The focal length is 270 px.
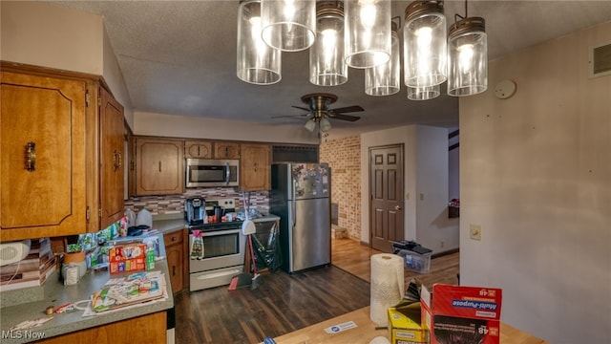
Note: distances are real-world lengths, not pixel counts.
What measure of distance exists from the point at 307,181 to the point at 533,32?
3.05 meters

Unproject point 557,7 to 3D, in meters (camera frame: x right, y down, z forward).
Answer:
(1.23, -0.81, 1.32)

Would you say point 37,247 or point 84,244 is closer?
point 37,247

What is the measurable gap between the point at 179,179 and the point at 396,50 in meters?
3.56

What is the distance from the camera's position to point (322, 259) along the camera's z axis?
4270 mm

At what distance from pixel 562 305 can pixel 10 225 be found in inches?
120

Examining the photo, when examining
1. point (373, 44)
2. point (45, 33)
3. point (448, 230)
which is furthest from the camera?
point (448, 230)

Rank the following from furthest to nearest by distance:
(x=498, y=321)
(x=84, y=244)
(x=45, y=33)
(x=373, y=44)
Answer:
(x=84, y=244)
(x=45, y=33)
(x=498, y=321)
(x=373, y=44)

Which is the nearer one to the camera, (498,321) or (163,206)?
(498,321)

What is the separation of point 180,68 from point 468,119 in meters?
2.29

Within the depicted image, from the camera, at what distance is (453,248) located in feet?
16.5

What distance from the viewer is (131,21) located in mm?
1435

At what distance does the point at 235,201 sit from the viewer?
438 cm

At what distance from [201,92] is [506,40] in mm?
2497

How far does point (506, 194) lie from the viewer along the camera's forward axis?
1.90 m

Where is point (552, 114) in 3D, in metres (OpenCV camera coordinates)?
(1.55, -0.36, 1.69)

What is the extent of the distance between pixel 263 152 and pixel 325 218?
1457 millimetres

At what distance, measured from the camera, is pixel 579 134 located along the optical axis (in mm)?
1578

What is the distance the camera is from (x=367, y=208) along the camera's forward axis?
5473 millimetres

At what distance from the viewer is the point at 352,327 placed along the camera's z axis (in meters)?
1.20

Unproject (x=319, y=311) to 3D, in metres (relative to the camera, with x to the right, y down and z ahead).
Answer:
(0.15, 1.54, 2.98)

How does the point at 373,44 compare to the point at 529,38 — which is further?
the point at 529,38

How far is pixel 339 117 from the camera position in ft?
9.58
